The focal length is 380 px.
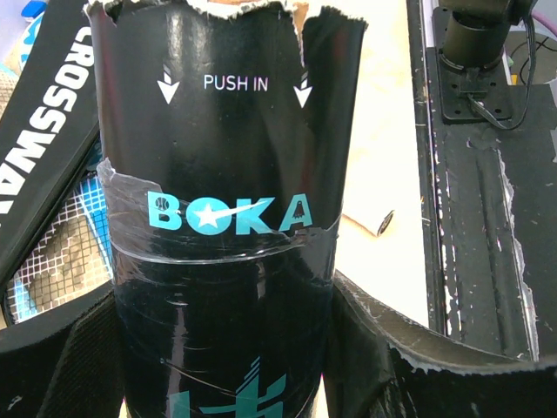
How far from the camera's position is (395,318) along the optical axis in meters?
0.090

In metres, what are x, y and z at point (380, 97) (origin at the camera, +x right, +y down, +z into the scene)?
(0.126, -0.138, 0.475)

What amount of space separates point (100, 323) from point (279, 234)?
0.155ft

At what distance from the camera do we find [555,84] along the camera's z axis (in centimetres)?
43.2

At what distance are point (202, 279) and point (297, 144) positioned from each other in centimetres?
3.5

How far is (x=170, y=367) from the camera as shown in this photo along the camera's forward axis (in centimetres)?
8.8

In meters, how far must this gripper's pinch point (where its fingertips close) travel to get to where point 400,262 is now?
0.260

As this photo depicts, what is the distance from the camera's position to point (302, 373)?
0.097m

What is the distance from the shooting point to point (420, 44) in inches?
20.05

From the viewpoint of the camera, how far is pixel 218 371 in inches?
3.42

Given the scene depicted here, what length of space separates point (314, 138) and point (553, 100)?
46.0 cm

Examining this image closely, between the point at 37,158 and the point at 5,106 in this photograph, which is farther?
the point at 5,106

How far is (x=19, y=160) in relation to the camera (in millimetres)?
437

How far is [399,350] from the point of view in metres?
0.073

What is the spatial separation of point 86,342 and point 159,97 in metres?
0.051

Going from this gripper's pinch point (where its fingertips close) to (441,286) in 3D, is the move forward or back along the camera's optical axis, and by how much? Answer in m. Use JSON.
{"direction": "forward", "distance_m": 0.203}

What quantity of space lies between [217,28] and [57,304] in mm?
388

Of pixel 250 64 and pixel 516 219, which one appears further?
pixel 516 219

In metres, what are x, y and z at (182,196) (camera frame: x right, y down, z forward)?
(-0.020, -0.003, 0.075)

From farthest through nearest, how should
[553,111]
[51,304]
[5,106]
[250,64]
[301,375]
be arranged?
[5,106], [553,111], [51,304], [301,375], [250,64]

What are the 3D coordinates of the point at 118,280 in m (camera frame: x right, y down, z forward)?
(-0.040, 0.018, 0.091)

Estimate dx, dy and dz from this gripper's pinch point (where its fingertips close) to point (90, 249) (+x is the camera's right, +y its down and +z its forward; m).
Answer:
(-0.189, 0.018, 0.249)

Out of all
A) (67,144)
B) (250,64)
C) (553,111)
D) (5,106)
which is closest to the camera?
(250,64)

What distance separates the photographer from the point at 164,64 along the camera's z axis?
0.223 feet

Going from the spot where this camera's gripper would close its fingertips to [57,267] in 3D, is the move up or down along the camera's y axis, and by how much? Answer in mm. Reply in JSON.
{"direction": "down", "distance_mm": 36}

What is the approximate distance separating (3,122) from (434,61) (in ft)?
1.873

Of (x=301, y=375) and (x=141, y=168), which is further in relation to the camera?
(x=301, y=375)
